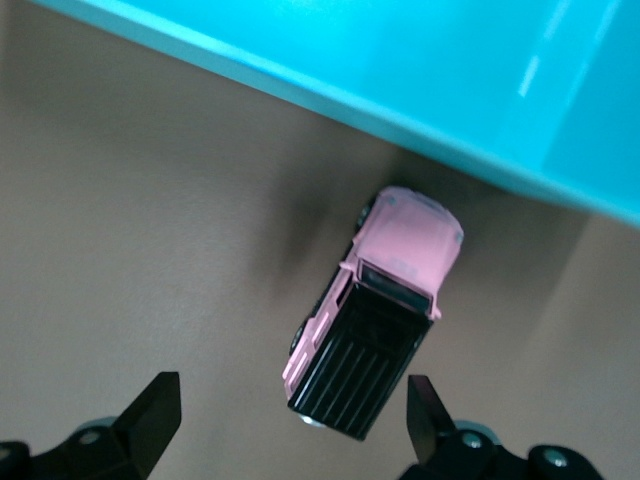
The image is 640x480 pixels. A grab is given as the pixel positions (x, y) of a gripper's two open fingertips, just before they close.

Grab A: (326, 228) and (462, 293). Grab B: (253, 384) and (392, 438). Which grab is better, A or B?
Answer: A

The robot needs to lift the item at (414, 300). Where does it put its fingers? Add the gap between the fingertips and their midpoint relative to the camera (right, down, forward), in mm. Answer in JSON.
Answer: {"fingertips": [[306, 266], [448, 327]], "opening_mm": 86, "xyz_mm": [31, 31, 211]}

